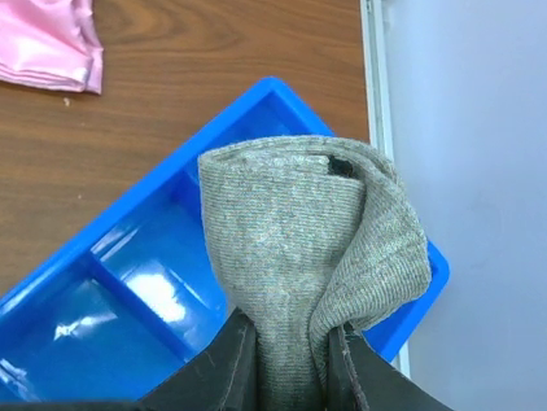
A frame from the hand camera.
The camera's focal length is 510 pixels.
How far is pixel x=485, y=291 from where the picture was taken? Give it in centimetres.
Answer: about 40.2 centimetres
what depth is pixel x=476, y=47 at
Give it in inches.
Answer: about 17.6 inches
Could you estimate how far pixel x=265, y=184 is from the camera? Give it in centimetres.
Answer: about 12.2 centimetres
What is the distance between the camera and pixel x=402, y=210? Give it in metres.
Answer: about 0.121 metres
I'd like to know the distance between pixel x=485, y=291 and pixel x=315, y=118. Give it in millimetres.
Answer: about 197 millimetres
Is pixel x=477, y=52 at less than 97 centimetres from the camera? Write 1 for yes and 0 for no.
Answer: 1
